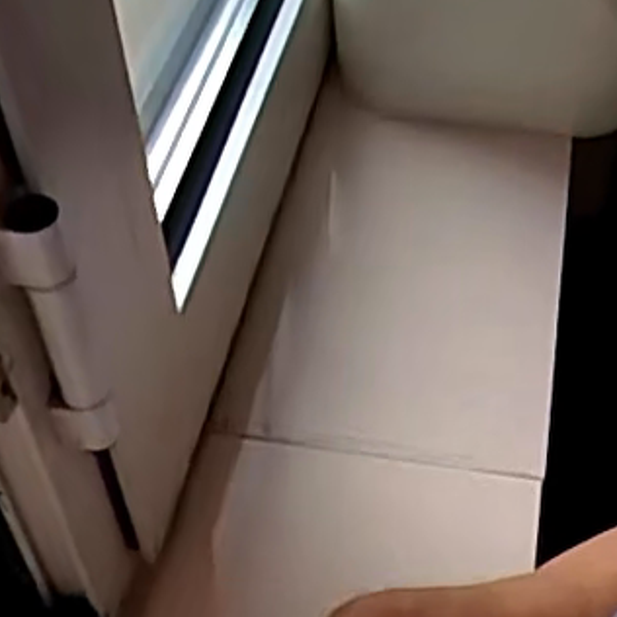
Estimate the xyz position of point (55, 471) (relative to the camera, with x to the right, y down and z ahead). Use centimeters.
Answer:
(-7.8, 5.0, 36.9)

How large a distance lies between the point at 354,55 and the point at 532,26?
12.6cm

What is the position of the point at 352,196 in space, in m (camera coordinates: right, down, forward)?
(0.027, -0.068, 0.696)

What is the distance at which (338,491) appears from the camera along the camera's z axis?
0.50 meters

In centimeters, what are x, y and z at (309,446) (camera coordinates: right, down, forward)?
(0.1, 5.8, 49.4)

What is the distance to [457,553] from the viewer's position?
495 millimetres

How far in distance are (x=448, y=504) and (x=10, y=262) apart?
0.25 m

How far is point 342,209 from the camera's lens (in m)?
0.70

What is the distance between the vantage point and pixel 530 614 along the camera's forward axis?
368mm

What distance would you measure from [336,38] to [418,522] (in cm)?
29.4

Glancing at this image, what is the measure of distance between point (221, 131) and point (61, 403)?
0.668 ft

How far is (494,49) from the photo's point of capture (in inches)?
22.85

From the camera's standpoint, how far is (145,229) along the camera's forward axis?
41.3 cm

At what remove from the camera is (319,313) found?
0.74 metres

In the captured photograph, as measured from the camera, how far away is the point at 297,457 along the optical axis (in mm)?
494

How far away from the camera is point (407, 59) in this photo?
1.905ft

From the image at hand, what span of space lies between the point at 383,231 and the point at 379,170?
0.04 m
